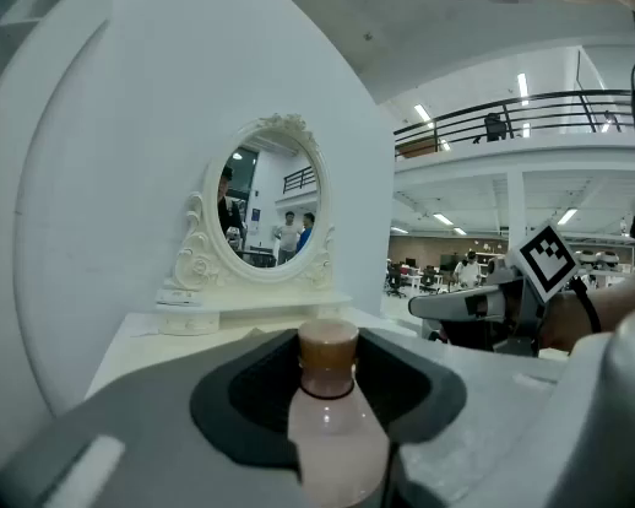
Pixel [336, 261] — depth (centimeters)?
94 cm.
what is distance of pixel [445, 140] to the camera
In centimeters, please.
261 cm.
Distance from camera: which is greater, pixel [421, 129] or pixel [379, 199]?
Pixel [421, 129].
From the camera, how far is pixel [421, 241] (centimeters)?
574 cm.
Which is farther from the spot the photo was taken from, pixel [367, 93] or pixel [413, 185]?
Pixel [413, 185].
